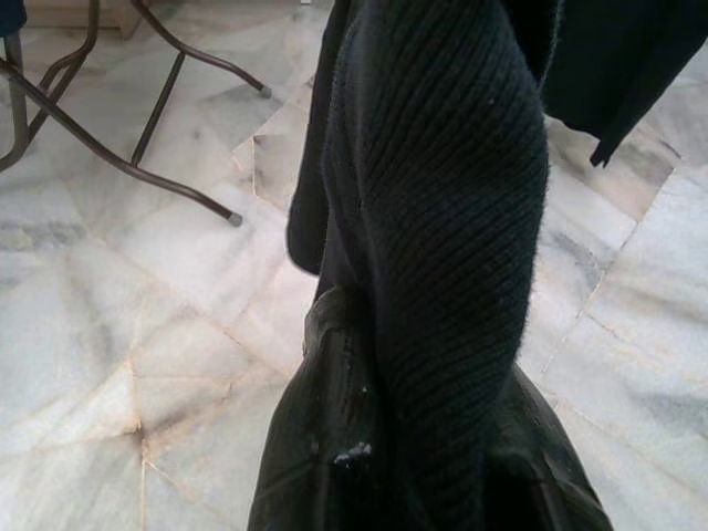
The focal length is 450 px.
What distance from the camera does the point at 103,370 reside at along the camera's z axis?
0.783m

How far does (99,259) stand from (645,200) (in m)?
1.205

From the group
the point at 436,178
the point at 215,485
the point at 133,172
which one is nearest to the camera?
the point at 436,178

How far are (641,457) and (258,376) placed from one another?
25.63 inches

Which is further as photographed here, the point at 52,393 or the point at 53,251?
the point at 53,251

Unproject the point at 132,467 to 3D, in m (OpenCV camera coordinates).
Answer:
(-0.357, 0.318, 0.707)

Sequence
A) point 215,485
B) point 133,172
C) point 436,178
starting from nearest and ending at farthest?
point 436,178 < point 215,485 < point 133,172

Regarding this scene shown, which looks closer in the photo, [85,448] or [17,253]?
[85,448]

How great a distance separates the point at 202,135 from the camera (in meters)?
1.121

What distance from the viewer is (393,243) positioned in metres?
0.060

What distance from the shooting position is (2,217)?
3.142ft

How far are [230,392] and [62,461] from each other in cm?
27.0

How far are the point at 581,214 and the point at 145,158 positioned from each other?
1021 mm

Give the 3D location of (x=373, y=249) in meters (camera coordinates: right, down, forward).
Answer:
(0.002, -0.002, 0.064)

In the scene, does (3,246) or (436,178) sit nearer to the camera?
(436,178)

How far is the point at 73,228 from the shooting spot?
94.4 centimetres

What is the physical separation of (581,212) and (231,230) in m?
0.773

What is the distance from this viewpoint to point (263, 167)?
1.060 m

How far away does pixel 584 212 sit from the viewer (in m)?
1.008

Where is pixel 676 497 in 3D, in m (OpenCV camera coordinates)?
(0.500, 0.362, 0.705)

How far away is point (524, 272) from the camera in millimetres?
57

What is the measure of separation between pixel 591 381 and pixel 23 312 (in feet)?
3.456

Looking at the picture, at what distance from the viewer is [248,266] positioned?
904 mm
